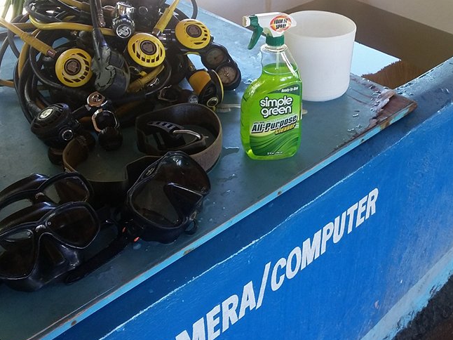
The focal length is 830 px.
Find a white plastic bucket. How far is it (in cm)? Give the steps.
Pixel: (322, 53)
Endpoints: (318, 10), (327, 100)
Apparent span = √((327 − 318)² + (100 − 10)²) = 90 px
True span ≈ 18.3 cm
Depth = focal length × true span ÷ apparent span = 830 × 18.3 ÷ 90 = 168.8 cm
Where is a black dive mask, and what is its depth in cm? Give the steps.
Pixel: (165, 198)
Endpoints: (136, 237), (195, 161)
Apparent span = √((195 − 136)² + (237 − 161)²) = 96 px
True span ≈ 15.7 cm
Depth = focal length × true span ÷ apparent span = 830 × 15.7 ÷ 96 = 135.7 cm
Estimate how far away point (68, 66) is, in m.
1.56
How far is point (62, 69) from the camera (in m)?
1.55
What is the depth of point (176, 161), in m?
1.40
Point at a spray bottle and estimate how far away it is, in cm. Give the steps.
Pixel: (272, 93)
Endpoints: (271, 159), (272, 12)
Apparent span = √((272 − 271)² + (159 − 12)²) = 147 px
True span ≈ 26.7 cm
Depth = focal length × true span ÷ apparent span = 830 × 26.7 ÷ 147 = 150.8 cm
